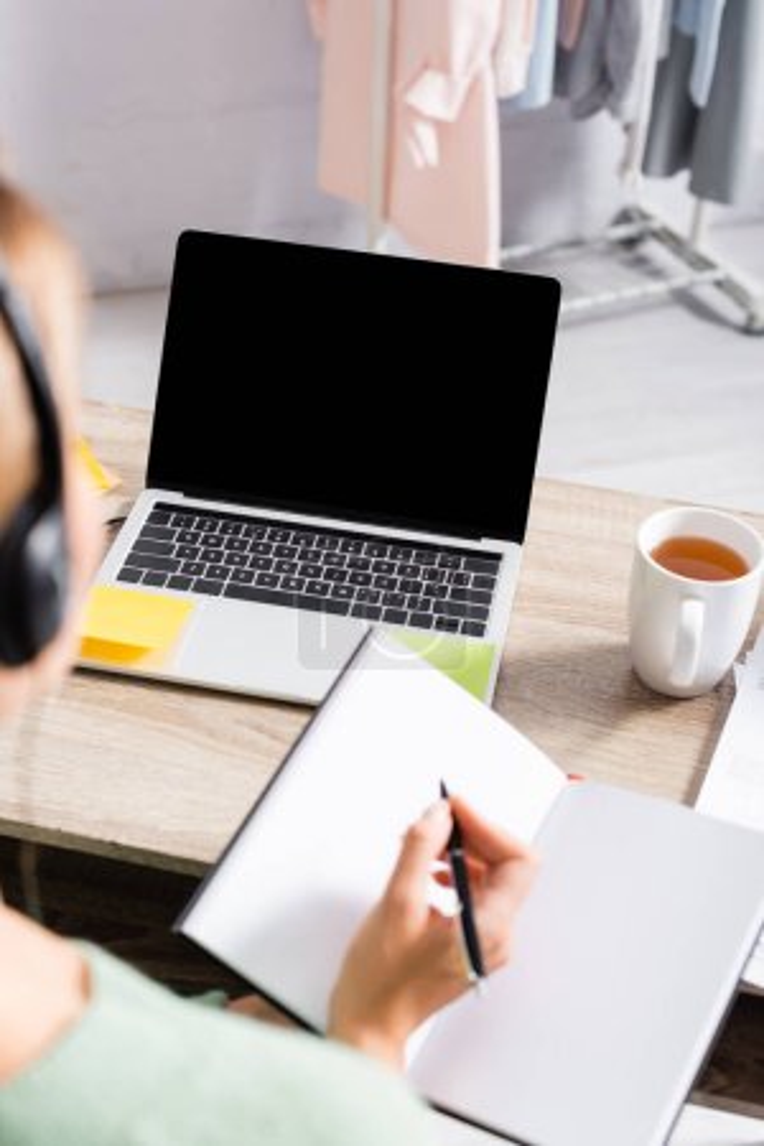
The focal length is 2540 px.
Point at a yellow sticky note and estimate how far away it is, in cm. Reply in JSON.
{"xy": [131, 622], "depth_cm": 177.3}
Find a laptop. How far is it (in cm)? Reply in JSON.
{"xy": [334, 462], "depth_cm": 184.8}
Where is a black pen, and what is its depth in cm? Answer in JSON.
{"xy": [464, 902], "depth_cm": 149.4}
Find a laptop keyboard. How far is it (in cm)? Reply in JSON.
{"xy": [311, 569], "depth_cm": 182.3}
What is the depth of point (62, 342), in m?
1.22
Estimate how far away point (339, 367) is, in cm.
183.3
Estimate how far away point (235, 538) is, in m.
1.84
